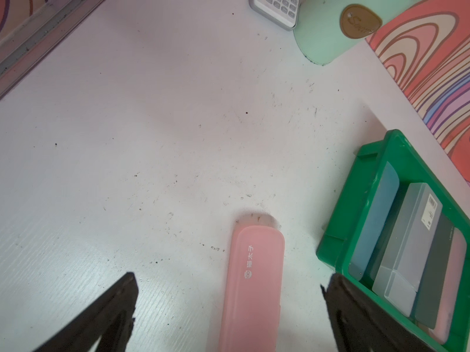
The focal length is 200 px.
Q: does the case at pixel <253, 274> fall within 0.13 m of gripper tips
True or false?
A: False.
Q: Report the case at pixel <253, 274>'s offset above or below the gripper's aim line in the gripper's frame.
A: Down: 0.152 m.
